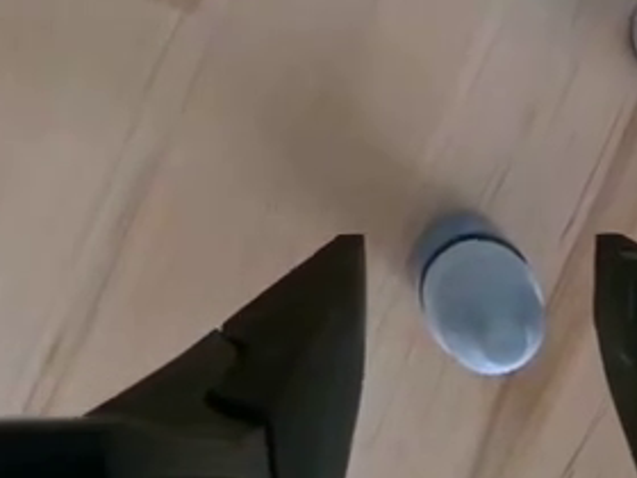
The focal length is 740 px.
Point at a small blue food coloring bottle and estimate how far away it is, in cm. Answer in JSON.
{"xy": [478, 292], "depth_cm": 10.4}
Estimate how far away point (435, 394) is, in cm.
14.2
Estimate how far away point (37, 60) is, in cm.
13.6
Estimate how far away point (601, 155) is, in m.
0.141
